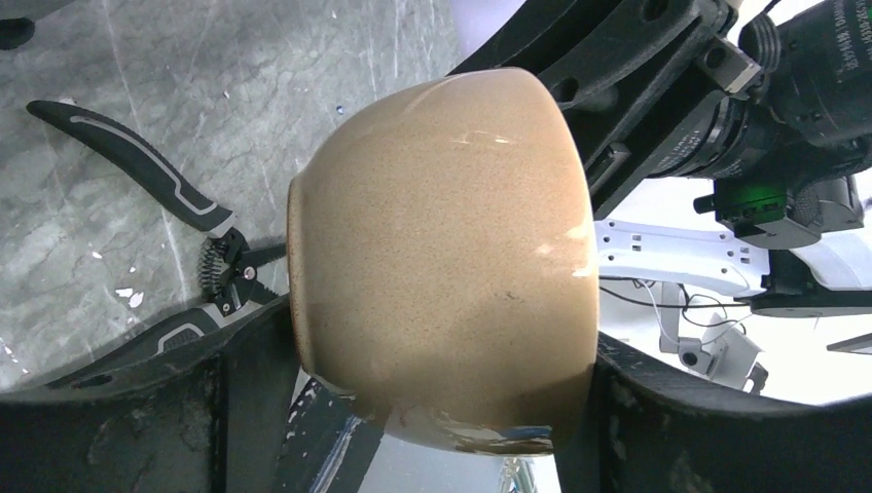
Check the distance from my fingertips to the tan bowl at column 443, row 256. 0.06 meters
